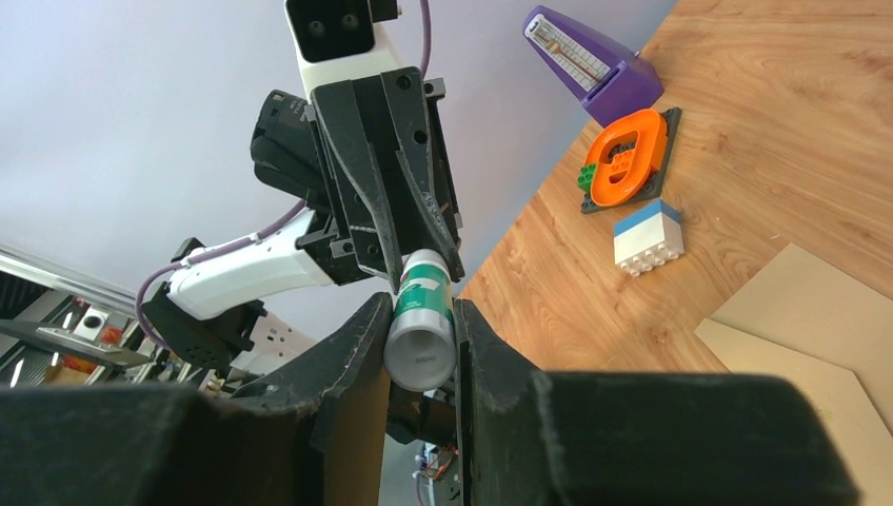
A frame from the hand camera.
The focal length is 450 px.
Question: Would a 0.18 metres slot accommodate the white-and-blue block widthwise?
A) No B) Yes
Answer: B)

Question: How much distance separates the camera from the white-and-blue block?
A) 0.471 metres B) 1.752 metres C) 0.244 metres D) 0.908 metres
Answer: A)

